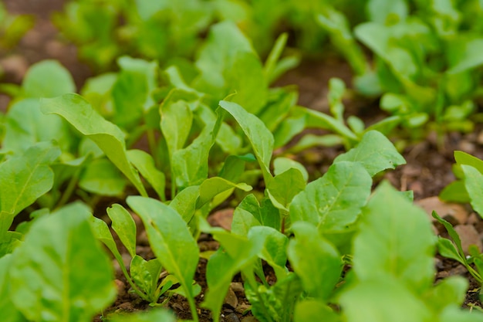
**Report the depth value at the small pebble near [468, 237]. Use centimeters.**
Roughly 55.4 cm.

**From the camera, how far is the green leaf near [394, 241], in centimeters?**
Roughly 41.4 cm.

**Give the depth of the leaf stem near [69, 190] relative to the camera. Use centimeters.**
Roughly 59.6 cm.

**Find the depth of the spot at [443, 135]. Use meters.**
Roughly 0.665 m.

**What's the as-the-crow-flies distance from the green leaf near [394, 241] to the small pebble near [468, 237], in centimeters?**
Roughly 15.6 cm.

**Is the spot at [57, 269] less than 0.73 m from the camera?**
Yes.

